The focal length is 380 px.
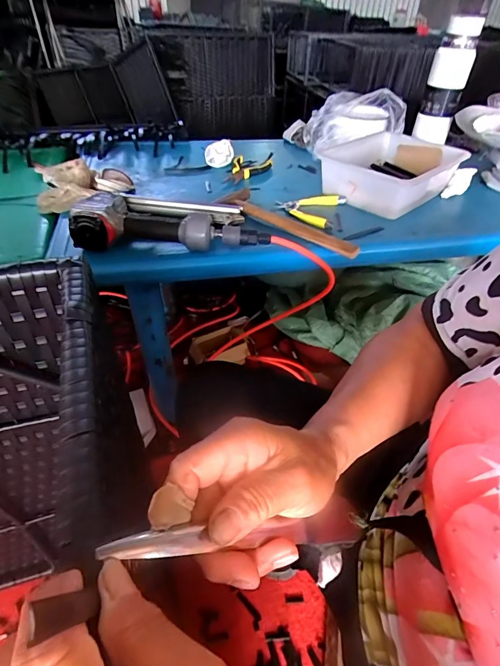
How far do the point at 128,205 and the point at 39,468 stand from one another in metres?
0.406

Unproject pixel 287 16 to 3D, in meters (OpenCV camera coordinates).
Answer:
(0.184, -1.561, 1.863)

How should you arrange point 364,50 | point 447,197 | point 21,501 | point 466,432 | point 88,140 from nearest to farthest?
point 466,432, point 21,501, point 447,197, point 88,140, point 364,50

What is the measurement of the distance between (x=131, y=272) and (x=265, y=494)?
429 mm

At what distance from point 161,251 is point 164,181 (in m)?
0.280

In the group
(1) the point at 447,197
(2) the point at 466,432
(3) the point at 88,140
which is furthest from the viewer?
(3) the point at 88,140

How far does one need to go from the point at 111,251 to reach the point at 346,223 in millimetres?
396

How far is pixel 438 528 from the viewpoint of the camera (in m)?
0.230

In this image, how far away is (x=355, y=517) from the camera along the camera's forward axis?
25.9 centimetres

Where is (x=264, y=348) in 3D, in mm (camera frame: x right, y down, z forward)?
(43, 47, 1160)

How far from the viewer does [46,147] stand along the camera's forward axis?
2.911 ft

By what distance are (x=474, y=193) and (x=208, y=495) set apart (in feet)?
2.837

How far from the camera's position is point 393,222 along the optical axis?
0.697 meters

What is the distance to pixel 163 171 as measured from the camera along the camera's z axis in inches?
32.00

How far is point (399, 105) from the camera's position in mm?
899

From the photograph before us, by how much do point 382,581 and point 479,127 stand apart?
915mm

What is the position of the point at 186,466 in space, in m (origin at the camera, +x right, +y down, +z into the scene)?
(-0.032, 0.066, 0.186)

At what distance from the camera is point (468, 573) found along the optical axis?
0.192 meters

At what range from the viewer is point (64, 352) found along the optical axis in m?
0.378

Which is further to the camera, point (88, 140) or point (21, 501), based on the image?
point (88, 140)

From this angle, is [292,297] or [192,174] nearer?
[192,174]

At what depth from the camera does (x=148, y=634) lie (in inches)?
5.19
